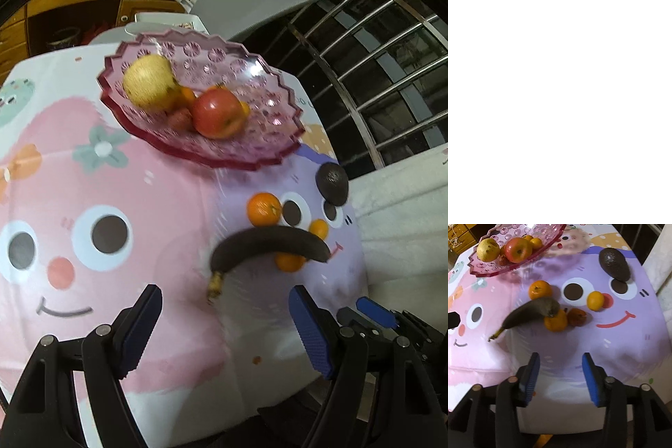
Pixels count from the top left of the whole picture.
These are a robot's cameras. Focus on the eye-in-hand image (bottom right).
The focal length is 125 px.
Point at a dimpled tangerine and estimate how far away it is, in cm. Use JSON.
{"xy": [556, 321], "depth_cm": 19.7}
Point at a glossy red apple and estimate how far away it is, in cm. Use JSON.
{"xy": [517, 250], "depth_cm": 24.0}
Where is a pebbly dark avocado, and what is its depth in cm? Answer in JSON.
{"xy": [615, 264], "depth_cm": 20.5}
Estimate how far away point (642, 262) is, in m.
0.376
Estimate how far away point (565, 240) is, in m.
0.294
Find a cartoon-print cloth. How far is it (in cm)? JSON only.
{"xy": [621, 338], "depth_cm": 21.0}
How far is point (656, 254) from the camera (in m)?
0.170
